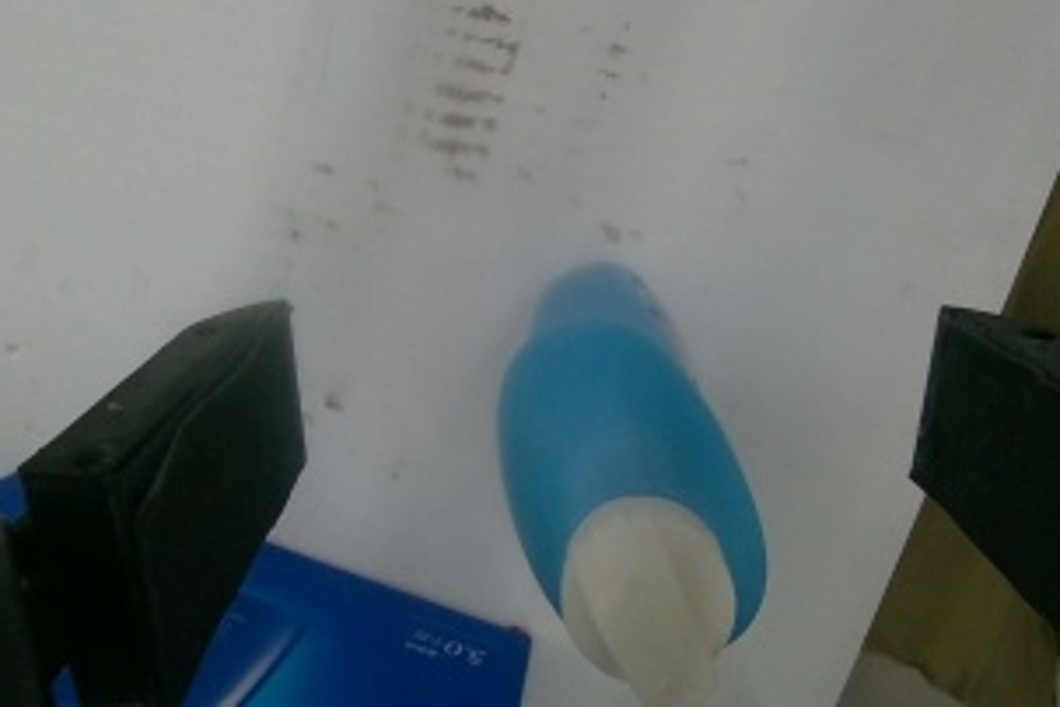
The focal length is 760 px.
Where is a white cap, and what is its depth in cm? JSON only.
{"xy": [648, 579], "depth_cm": 13.7}
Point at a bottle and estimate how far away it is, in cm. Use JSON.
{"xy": [627, 488], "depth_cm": 15.7}
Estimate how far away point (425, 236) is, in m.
0.33
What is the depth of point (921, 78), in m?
0.30
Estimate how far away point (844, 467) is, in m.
0.33
